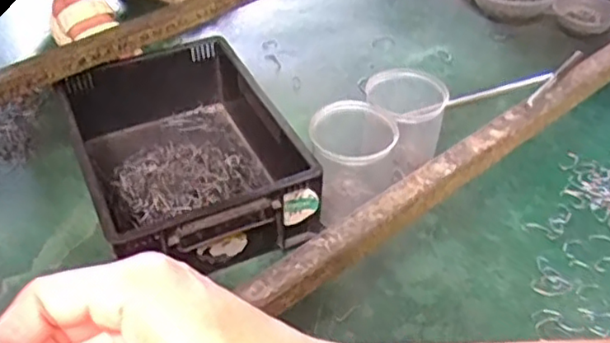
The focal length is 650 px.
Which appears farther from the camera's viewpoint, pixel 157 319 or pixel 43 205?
pixel 43 205

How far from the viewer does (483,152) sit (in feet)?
2.257

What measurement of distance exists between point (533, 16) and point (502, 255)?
1.874 feet

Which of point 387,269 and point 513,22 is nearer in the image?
point 387,269

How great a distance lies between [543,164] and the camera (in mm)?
916

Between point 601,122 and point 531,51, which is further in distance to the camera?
point 531,51

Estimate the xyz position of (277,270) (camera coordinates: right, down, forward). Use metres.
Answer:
(-0.024, 0.087, 0.568)

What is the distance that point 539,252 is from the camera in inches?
31.42

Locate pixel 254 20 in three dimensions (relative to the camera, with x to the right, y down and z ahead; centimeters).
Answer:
(-9.6, -28.7, 123.1)

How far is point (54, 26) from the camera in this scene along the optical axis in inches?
44.97

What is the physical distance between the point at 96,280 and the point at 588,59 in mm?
754

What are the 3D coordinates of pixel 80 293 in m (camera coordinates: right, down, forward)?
(-0.079, 0.043, 0.227)

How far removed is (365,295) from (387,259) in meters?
0.065

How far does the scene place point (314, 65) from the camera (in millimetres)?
1124

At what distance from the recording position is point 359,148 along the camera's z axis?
2.908ft

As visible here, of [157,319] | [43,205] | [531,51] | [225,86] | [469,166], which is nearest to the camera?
[157,319]

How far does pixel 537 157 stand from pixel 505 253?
19.9 cm

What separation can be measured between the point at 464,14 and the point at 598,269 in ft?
2.045

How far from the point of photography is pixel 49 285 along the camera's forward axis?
0.752 feet

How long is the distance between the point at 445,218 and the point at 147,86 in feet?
1.550

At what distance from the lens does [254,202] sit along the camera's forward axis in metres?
0.707

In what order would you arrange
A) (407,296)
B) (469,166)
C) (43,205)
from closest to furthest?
(469,166) < (407,296) < (43,205)

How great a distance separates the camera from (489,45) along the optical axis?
1.169 meters
